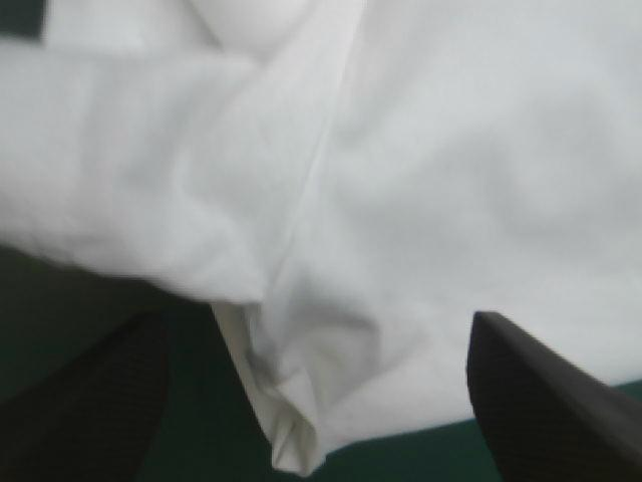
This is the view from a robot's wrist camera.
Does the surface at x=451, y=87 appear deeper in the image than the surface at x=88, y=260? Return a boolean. true
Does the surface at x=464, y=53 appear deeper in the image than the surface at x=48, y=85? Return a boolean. true
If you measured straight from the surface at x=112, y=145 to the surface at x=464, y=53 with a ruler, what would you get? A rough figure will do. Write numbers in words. ten centimetres
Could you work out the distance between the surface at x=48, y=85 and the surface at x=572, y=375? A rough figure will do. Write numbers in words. eleven centimetres
